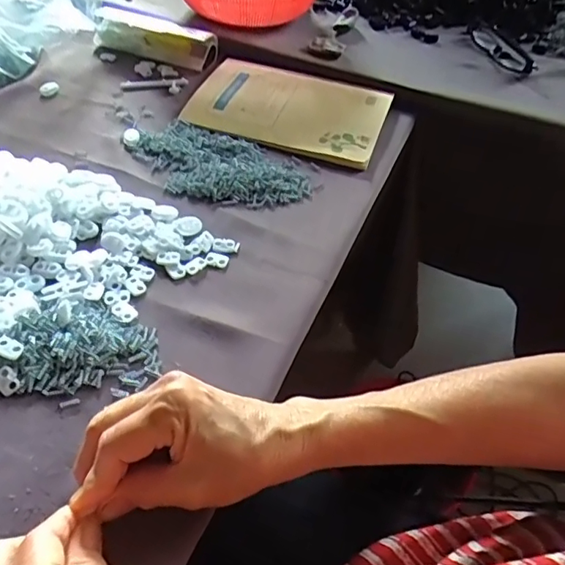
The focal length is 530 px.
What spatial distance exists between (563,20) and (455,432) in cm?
70.5

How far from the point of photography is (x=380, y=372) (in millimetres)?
1010

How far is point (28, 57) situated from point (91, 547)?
57.4 centimetres

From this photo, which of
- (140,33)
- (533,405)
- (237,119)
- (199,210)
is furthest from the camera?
(140,33)

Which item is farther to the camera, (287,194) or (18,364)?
(287,194)

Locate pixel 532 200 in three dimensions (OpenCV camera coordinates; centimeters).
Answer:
(31.8, -10.4, 67.3)

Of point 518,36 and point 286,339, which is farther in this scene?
point 518,36

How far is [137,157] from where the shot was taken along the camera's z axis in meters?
0.520

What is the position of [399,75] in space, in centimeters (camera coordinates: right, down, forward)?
(15.1, -26.6, 67.8)

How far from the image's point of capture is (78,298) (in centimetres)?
38.5

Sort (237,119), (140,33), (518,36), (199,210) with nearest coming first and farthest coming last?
(199,210)
(237,119)
(140,33)
(518,36)

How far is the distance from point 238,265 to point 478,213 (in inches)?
16.95

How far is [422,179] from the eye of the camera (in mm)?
711

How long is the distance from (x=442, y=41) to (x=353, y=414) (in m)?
0.607

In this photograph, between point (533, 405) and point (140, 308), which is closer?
point (533, 405)

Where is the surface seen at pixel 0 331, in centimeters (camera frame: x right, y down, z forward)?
(-19.1, 3.3, 35.7)

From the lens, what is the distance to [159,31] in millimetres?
643

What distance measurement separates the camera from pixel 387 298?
857 mm

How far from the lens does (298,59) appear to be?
0.657 m

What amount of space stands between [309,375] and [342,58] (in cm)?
56.9

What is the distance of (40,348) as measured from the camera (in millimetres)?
352

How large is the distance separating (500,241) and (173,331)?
534 millimetres

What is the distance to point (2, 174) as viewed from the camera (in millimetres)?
446
